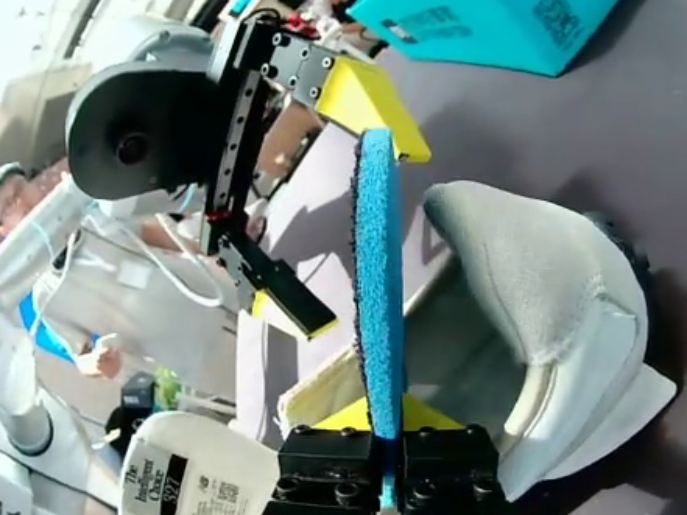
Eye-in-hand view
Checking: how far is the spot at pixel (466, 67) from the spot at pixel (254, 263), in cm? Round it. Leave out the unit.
34
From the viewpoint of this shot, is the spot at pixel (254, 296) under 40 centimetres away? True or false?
true
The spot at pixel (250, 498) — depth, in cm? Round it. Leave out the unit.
12
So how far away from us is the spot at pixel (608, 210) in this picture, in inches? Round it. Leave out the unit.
5
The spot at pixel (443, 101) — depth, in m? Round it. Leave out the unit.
0.34
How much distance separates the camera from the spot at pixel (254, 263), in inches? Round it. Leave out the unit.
6
